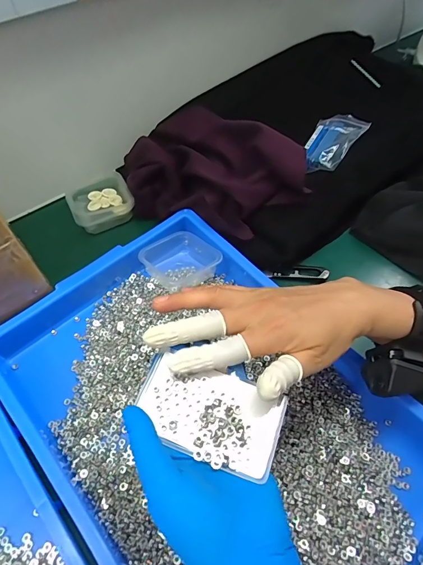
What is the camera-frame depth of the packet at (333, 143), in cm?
50.9
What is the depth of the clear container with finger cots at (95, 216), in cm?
51.4
